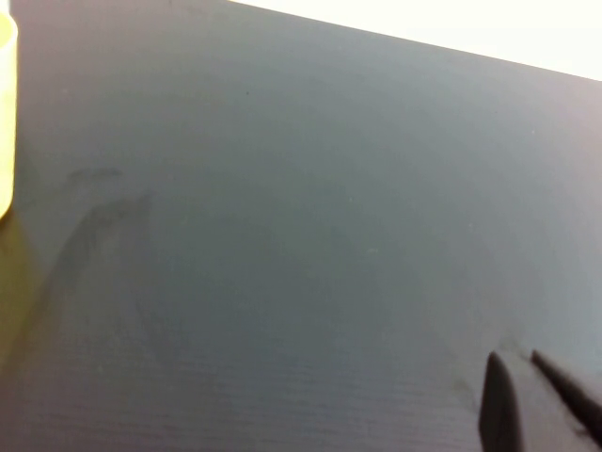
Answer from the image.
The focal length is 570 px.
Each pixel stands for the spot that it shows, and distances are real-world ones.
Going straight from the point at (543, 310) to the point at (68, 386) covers 23.7 centimeters.
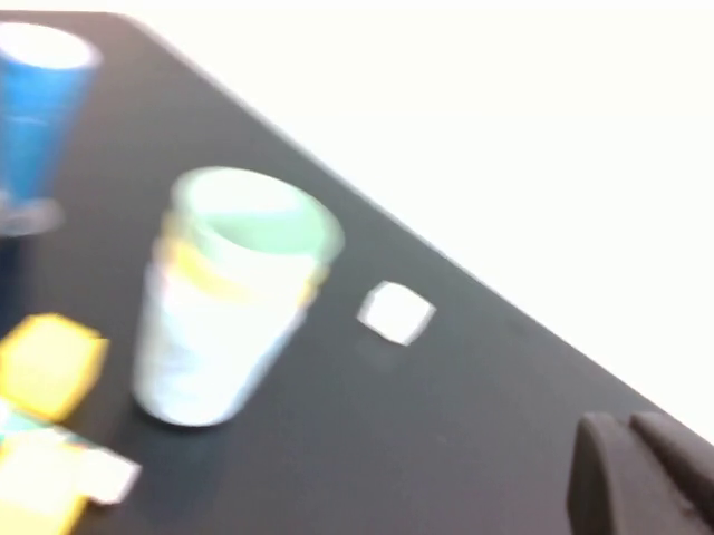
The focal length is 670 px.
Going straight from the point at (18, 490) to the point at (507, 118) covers 45.5 centimeters.
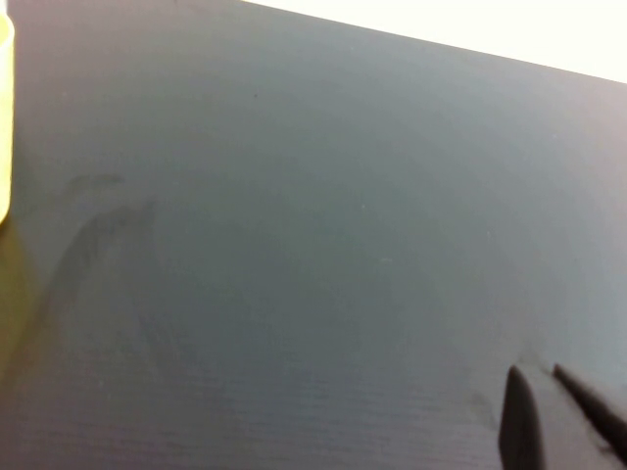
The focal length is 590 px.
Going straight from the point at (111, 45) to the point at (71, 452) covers 29.5 centimeters.
